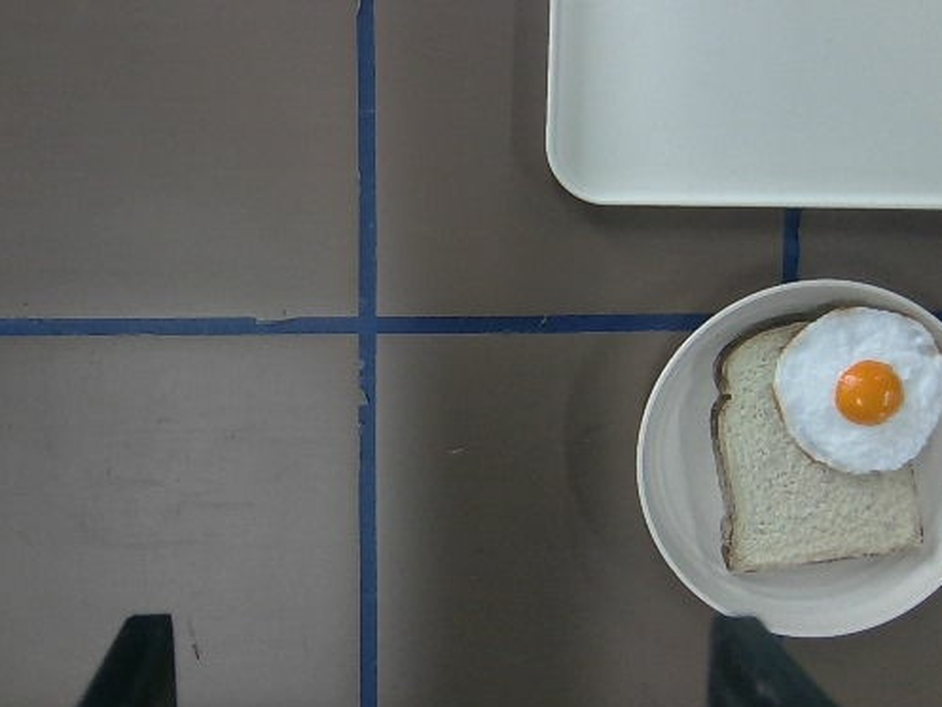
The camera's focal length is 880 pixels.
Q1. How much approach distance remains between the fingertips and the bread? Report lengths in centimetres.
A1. 32.2 centimeters

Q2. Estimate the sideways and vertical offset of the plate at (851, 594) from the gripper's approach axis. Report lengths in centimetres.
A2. Right 25.8 centimeters, down 13.3 centimeters

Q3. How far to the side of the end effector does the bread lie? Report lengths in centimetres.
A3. Right 22.1 centimeters

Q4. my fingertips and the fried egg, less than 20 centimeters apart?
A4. No

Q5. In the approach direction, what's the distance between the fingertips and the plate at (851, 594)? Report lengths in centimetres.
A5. 32.4 centimeters

